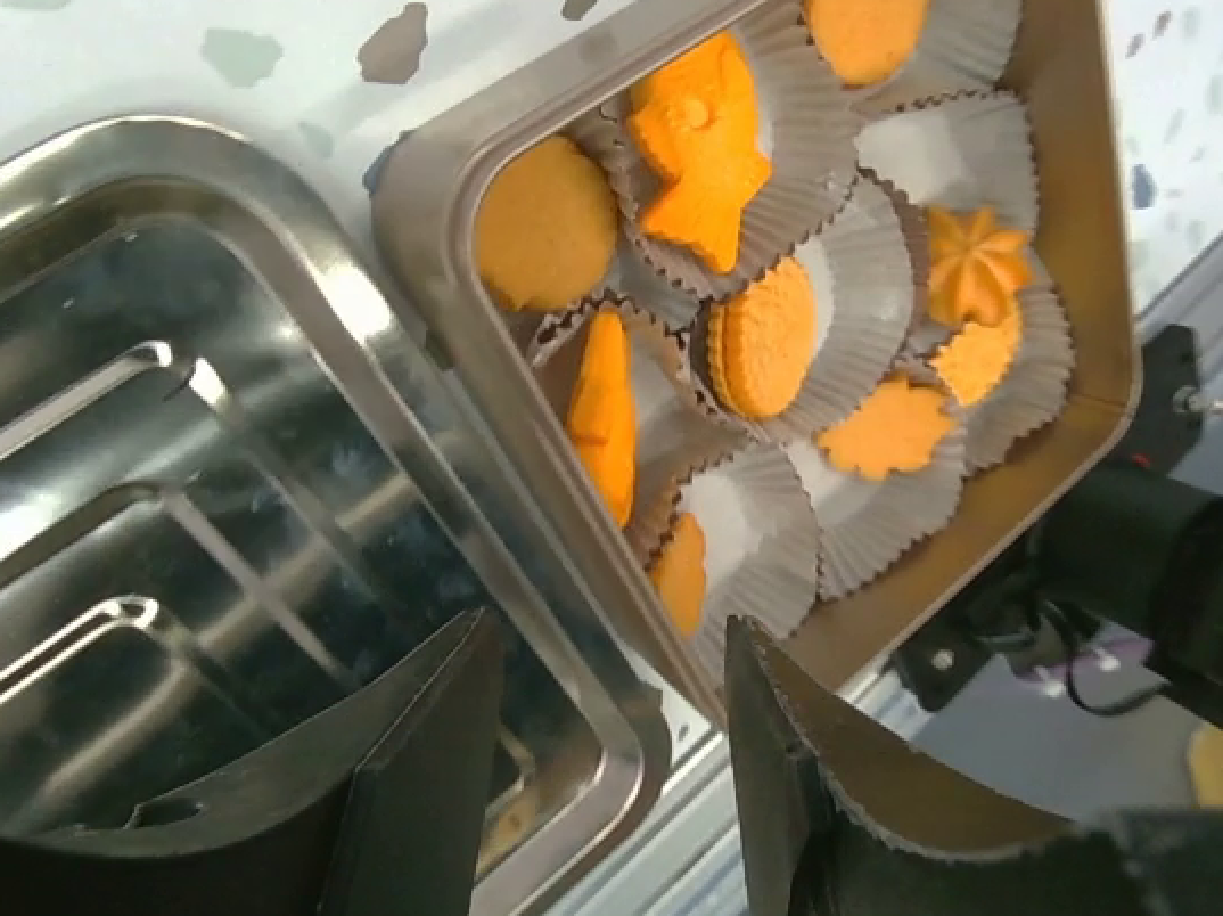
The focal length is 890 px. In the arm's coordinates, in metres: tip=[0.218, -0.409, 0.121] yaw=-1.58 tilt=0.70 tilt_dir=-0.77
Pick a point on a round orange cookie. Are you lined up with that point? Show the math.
Round orange cookie: pixel (864, 7)
Where the gripper would land if lowered straight down: (425, 458)
Error right in the image ≈ 0.128 m
Error up in the image ≈ 0.114 m
Image right, in the arm's axes = (cos(yaw), sin(yaw)) = (cos(-1.58), sin(-1.58)) = (-0.009, -1.000)
Image up, in the arm's axes = (-sin(yaw), cos(yaw)) = (1.000, -0.009)
Move = error right * image right + error up * image up = 0.128 * (-0.009, -1.000) + 0.114 * (1.000, -0.009) = (0.113, -0.129) m
New position = tip + move = (0.218, -0.409) + (0.113, -0.129) = (0.331, -0.538) m
Distance to move = sqrt(0.113^2 + (-0.129)^2) = 0.171 m
Lined up (within 0.02 m)? 0.171 >= 0.02, so no
